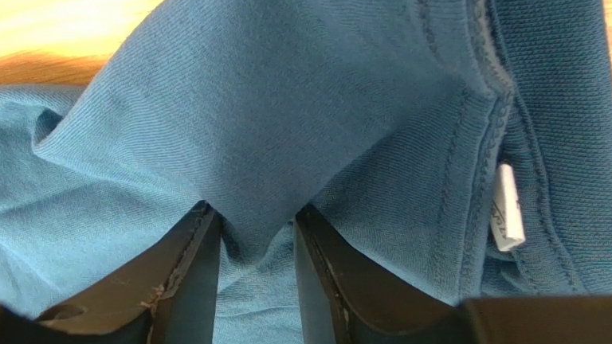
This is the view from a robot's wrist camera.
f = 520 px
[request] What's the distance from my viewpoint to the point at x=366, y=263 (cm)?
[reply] roughly 9.9 cm
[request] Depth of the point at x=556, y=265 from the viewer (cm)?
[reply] roughly 12.1 cm
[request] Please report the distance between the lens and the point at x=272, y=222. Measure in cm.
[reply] roughly 13.6 cm
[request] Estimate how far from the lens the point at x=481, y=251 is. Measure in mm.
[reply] roughly 120 mm
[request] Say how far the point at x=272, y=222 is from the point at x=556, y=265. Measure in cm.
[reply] roughly 6.7 cm
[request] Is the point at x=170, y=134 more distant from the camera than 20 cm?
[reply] no
